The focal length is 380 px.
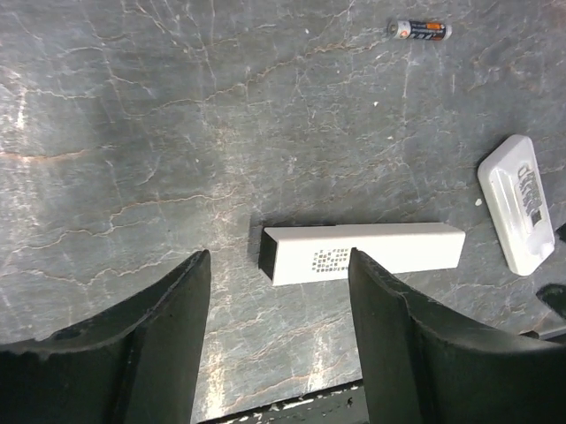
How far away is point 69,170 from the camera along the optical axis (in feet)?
0.589

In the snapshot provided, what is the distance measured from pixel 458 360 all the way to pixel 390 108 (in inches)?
8.32

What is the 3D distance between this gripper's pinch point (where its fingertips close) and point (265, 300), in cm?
10.8

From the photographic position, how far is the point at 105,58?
17.2 centimetres

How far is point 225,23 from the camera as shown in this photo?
0.188 meters

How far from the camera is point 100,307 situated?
0.675ft

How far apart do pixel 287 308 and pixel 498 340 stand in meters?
0.201

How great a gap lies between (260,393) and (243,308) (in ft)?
0.244

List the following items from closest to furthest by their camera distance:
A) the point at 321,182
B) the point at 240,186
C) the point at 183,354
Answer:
the point at 183,354 < the point at 240,186 < the point at 321,182

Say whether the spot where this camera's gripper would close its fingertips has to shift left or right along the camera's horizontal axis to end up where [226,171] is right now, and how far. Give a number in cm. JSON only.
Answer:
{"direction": "left", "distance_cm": 3.0}

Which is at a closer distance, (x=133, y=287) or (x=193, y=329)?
(x=193, y=329)

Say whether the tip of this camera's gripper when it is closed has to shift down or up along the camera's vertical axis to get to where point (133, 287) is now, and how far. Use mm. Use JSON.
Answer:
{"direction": "down", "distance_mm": 22}

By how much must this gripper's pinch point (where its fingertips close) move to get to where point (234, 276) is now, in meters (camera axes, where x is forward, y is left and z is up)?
(0.085, 0.028, -0.020)

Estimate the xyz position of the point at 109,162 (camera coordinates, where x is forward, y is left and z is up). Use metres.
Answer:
(0.186, 0.085, 0.024)

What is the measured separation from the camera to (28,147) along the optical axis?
170 millimetres

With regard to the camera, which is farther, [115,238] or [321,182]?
[321,182]

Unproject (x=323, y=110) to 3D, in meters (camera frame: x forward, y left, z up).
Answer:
(0.225, -0.024, 0.060)

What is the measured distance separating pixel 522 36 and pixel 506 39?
0.66 inches

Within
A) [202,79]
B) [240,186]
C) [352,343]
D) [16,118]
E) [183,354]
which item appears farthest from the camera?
[352,343]

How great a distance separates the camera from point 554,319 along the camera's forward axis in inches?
16.62

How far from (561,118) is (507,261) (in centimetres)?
13.1

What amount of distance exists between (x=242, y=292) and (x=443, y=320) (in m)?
0.171

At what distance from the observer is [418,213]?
0.283 meters

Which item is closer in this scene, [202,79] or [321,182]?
[202,79]

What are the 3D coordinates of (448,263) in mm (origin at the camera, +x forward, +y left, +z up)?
(274, -120, -37)

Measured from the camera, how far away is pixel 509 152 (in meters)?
0.280

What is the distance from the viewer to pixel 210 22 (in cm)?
18.5
